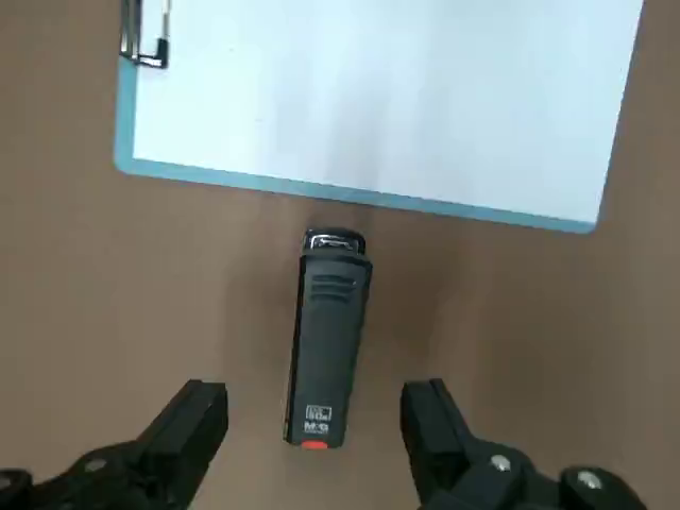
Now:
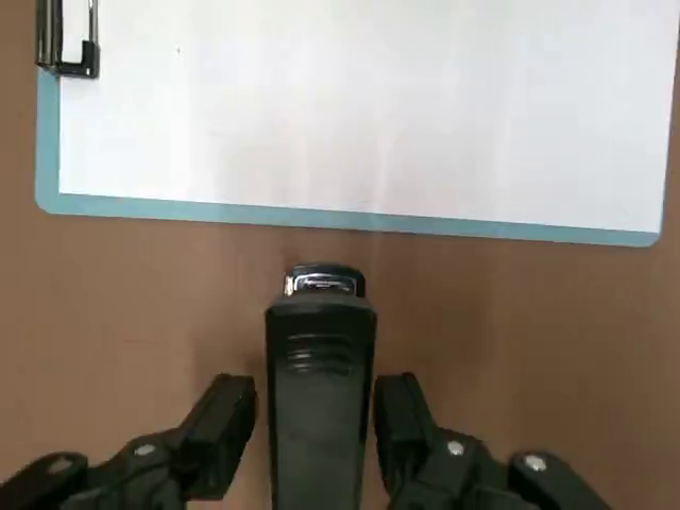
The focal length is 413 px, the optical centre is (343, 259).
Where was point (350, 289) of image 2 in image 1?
[353, 248]
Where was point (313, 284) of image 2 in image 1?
[327, 242]
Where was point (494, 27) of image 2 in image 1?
[484, 50]
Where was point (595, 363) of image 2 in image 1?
[534, 319]
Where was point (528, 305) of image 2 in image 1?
[488, 271]
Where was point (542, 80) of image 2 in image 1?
[517, 96]
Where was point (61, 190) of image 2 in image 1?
[134, 156]
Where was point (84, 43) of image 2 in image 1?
[159, 40]
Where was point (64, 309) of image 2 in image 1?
[133, 249]
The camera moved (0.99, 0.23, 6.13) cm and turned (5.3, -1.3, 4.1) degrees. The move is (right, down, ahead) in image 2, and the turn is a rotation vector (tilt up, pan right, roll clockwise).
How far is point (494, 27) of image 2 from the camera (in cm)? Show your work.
In image 1: (484, 50)
Lens distortion: small
Corrected for the turn = (484, 50) rotated by (-5.3, 1.3, -4.1) degrees = (475, 85)
Disparity in y = 85 − 27 = 58 px
Pixels from centre = 85 − 259 = -174 px
Depth = (focal length × move down − pixels from centre × move ahead) ÷ disparity = (413 × 0.23 − (-174) × 6.13) ÷ 58 = (94.99 − (-1066.62)) ÷ 58 = 1161.61 ÷ 58 = 20.0 cm
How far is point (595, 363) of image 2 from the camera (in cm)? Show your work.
In image 1: (534, 319)
Lens distortion: small
Corrected for the turn = (534, 319) rotated by (-5.3, 1.3, -4.1) degrees = (554, 345)
Disparity in x = 554 − 595 = -41 px
Pixels from centre = 554 − 343 = 211 px
Depth = (focal length × move right − pixels from centre × move ahead) ÷ disparity = (413 × 0.99 − 211 × 6.13) ÷ (-41) = (408.87 − 1293.43) ÷ (-41) = -884.56 ÷ (-41) = 21.6 cm
